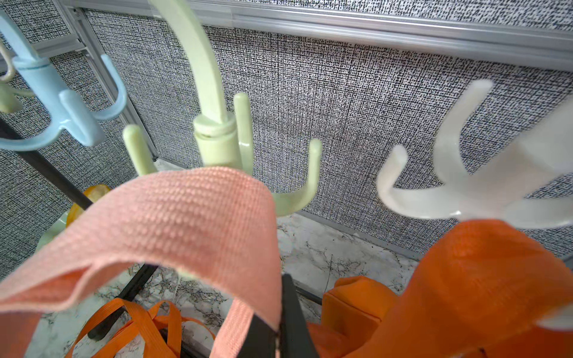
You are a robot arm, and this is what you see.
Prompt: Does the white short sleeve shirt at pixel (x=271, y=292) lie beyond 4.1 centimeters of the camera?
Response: Not visible

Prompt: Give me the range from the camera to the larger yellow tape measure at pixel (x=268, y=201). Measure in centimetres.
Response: Can't see any larger yellow tape measure

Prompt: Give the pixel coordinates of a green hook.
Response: (x=216, y=139)

